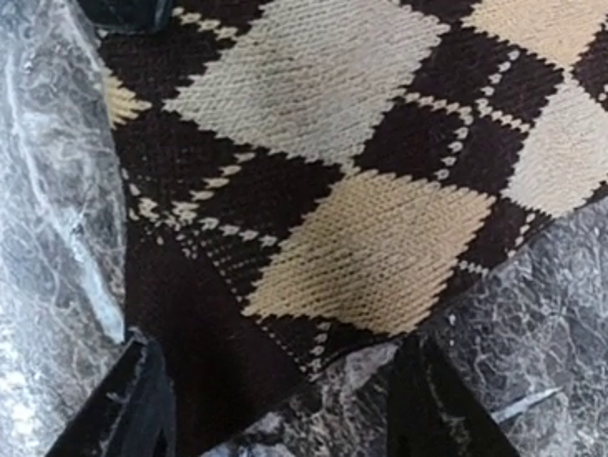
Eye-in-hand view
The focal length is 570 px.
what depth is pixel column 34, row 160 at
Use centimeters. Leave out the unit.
10.9
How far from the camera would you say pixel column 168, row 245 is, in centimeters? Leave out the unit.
10.4
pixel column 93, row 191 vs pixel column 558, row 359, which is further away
pixel column 558, row 359
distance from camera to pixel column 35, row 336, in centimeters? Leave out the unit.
11.1
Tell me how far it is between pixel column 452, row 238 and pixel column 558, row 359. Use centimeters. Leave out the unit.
6.7
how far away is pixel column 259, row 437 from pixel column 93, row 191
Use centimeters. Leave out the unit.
6.7
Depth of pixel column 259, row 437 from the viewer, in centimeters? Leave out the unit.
12.7
